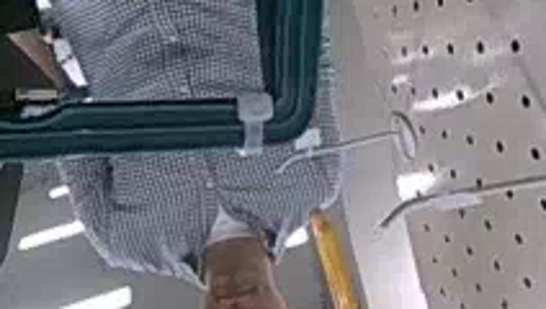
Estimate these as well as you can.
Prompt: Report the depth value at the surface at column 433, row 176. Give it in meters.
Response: 0.40 meters

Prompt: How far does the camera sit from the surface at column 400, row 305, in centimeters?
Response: 249 centimeters

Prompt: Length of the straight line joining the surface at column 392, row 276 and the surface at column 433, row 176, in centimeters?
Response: 213 centimeters

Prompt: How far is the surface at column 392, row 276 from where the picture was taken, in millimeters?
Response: 2429 millimeters

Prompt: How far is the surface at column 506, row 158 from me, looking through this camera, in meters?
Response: 0.31 meters

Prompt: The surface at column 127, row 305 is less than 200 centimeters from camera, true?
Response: No

